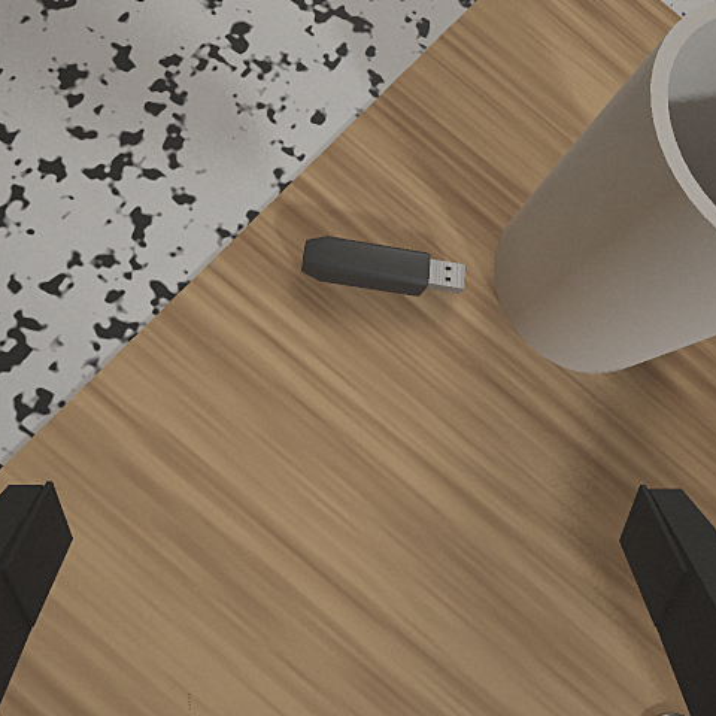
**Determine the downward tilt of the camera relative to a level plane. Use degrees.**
72

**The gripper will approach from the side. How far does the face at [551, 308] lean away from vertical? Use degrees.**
1

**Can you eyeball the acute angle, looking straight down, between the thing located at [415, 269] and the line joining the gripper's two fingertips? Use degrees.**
5

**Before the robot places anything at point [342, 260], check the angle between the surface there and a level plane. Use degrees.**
2

